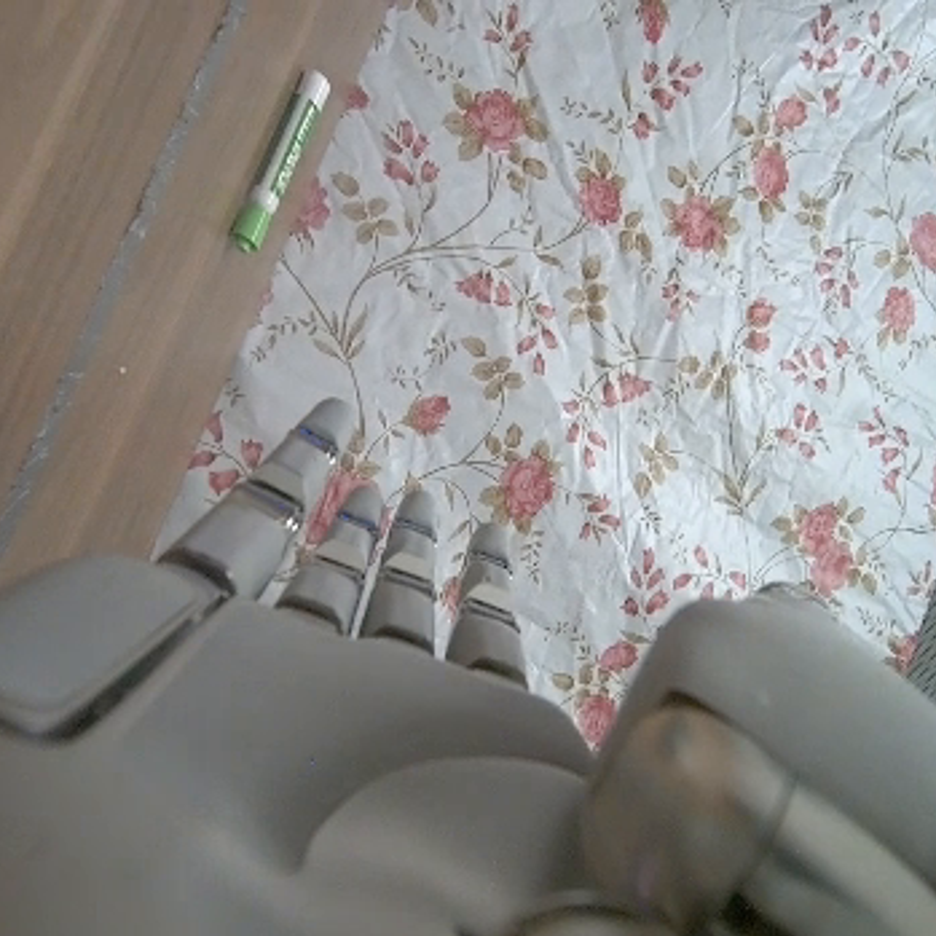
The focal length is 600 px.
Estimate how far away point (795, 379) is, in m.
0.668
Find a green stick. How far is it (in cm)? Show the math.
Location: (280, 162)
Opposite edges: (242, 247), (320, 73)
Span in the image = √((320 − 242)² + (247 − 73)²) = 191 px
Real span ≈ 12.7 cm
Depth = focal length × real span ÷ span in the image = 600 × 12.7 ÷ 191 = 39.9 cm
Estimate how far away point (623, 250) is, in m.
0.617
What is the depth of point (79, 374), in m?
0.265
